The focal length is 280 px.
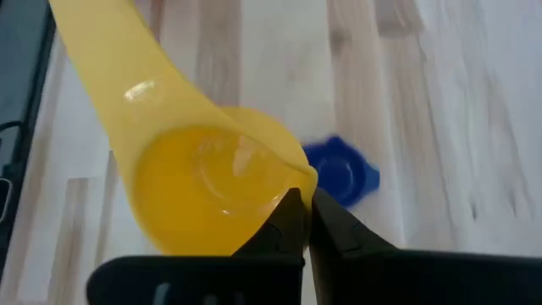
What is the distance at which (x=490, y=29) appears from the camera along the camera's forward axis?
23.0 centimetres

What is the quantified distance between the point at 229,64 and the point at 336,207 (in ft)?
0.730

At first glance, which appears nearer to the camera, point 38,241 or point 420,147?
point 420,147

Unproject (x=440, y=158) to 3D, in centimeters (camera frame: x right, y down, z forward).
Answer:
(12.8, 0.2, 21.3)

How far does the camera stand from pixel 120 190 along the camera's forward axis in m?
0.256

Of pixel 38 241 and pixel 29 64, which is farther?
pixel 29 64

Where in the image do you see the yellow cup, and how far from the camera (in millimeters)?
(199, 182), 127 millimeters

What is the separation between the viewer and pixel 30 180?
0.275 meters

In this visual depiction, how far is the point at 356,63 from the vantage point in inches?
9.69

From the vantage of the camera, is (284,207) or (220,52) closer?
(284,207)

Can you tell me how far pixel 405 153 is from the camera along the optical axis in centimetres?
21.8

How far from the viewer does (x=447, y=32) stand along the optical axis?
0.237 meters

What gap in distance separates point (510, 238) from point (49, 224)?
38.5 cm

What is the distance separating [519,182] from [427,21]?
0.500 ft

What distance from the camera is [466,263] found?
35 millimetres

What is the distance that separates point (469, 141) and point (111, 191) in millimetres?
312

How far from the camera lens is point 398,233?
0.673ft

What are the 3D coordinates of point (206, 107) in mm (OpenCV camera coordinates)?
(-26, -18, 101)
